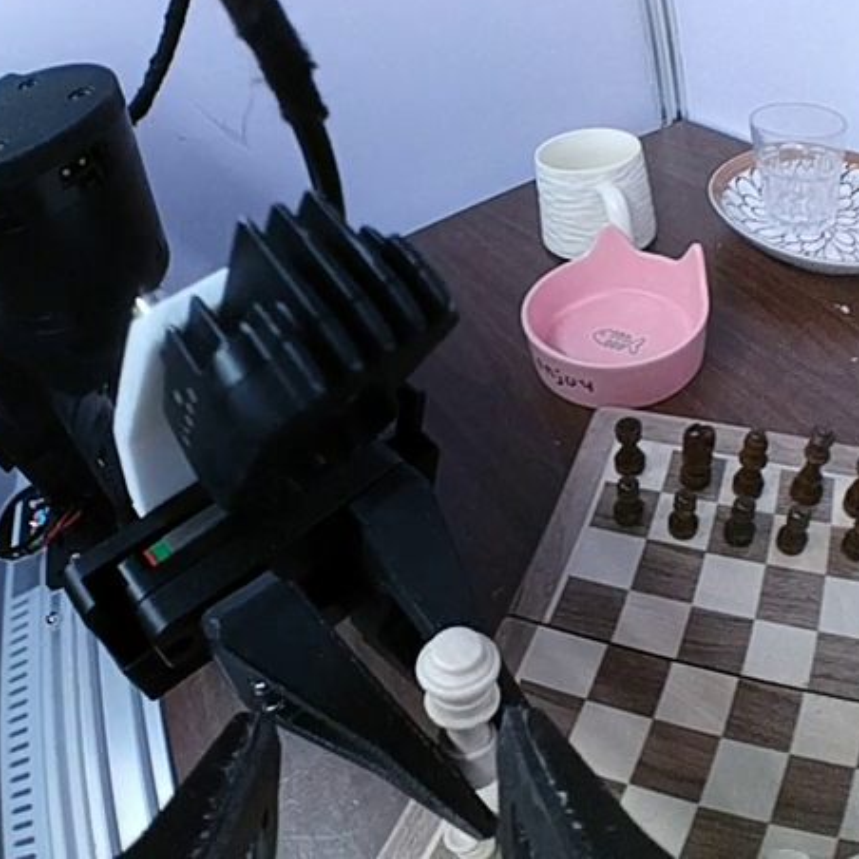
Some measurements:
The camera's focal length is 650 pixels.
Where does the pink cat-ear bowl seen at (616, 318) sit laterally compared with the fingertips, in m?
right 0.168 m
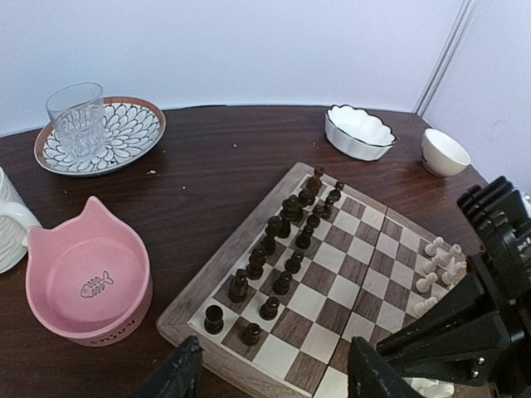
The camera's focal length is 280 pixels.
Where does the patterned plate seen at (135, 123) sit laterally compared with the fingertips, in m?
left 0.230 m
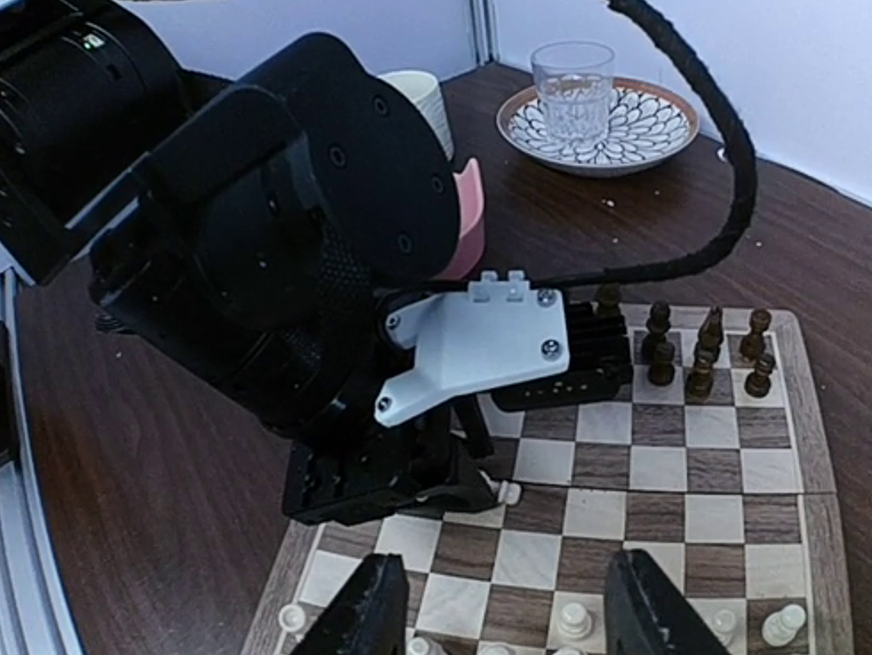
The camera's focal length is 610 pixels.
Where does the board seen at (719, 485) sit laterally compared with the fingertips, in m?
right 0.114 m
